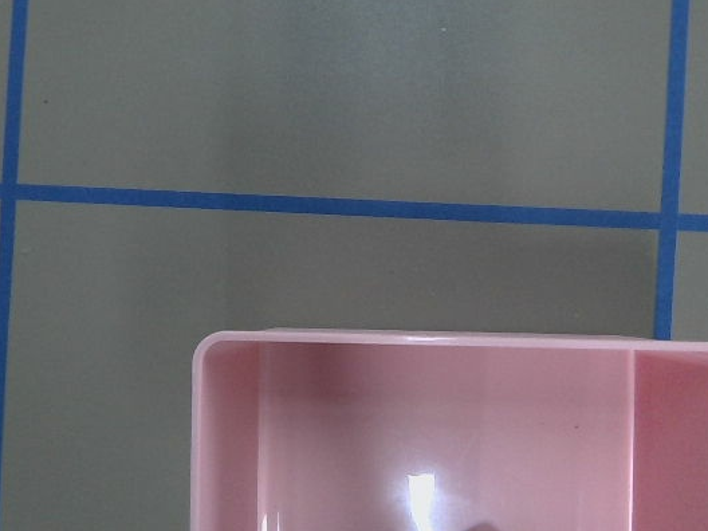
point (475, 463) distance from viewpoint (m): 0.37
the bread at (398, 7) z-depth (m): Not in frame.
